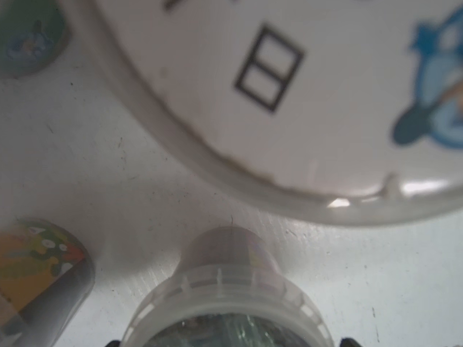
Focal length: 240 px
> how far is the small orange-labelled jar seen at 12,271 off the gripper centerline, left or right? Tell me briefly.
7.5 cm to the left, roughly.
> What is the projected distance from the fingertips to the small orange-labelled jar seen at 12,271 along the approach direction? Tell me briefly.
Still 0.6 cm.
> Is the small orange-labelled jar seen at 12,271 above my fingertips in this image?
Yes.
